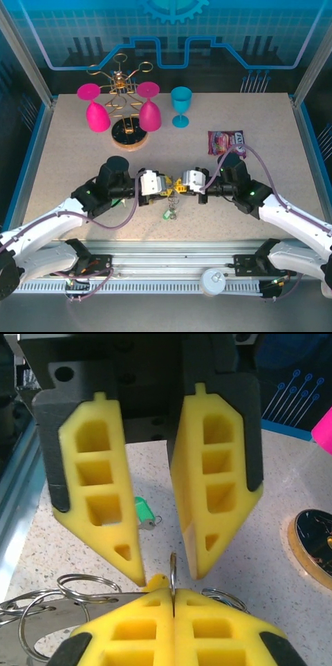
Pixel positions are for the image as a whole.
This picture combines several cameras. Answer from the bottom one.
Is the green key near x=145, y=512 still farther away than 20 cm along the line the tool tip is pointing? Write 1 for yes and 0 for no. 1
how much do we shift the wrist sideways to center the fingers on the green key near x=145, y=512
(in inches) left by 1.5 in
